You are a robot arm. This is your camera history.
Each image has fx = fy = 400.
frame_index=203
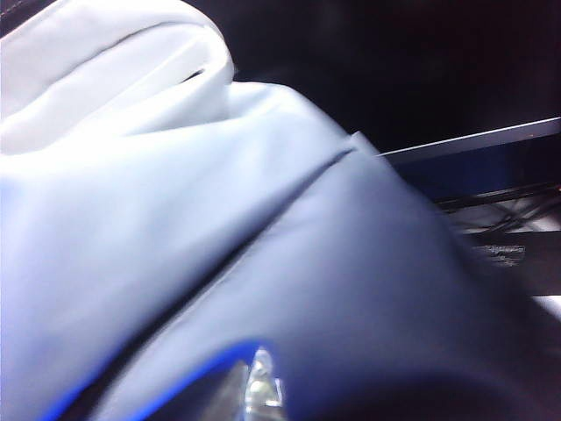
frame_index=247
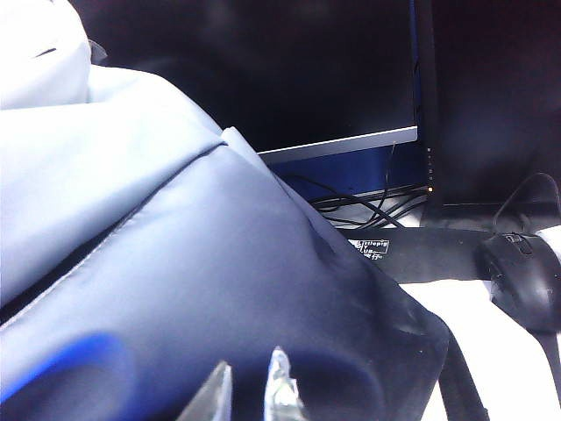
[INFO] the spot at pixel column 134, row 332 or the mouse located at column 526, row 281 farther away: the mouse located at column 526, row 281
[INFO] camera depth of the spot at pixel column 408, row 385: 20.3 centimetres
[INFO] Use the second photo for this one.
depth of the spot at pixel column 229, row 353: 15.8 centimetres
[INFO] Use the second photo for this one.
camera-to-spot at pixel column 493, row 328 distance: 34.9 centimetres
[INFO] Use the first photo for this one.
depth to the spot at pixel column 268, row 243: 19.4 centimetres
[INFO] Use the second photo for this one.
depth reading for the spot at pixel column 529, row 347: 32.5 centimetres
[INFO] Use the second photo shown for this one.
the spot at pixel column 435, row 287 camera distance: 41.2 centimetres
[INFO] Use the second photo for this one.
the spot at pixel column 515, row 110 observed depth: 43.6 centimetres
